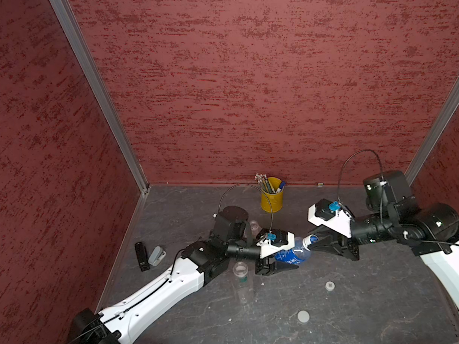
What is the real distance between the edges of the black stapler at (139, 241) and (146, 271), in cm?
11.2
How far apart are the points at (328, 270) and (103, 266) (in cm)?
80.4
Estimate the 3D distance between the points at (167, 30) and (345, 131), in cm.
69.0
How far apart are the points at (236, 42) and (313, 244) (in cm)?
64.2
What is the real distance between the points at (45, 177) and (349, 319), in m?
0.960
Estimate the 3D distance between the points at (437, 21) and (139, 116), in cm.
100.0
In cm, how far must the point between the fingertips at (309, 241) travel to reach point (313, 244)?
3.0
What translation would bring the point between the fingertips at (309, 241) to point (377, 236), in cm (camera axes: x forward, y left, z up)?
-10.0, -11.2, 1.9
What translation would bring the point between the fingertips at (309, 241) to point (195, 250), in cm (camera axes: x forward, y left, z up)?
-5.1, 24.7, -1.3
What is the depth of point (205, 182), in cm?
125.8
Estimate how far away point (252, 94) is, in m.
0.929
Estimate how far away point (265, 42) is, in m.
0.802
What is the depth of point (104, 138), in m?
0.971
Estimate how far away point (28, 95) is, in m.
0.647
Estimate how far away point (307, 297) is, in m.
0.912
